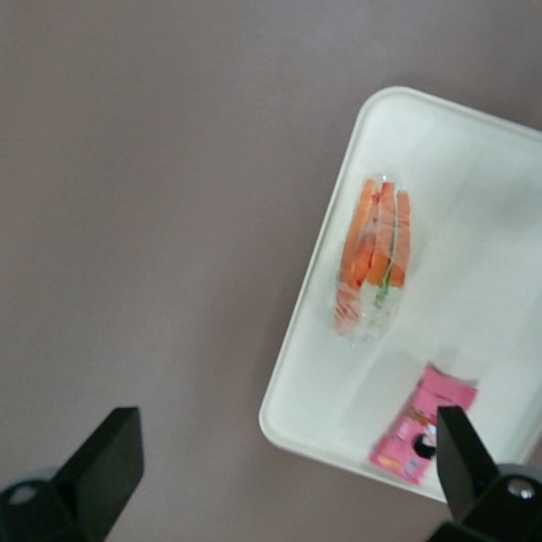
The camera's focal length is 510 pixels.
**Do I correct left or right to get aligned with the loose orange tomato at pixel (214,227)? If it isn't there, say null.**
null

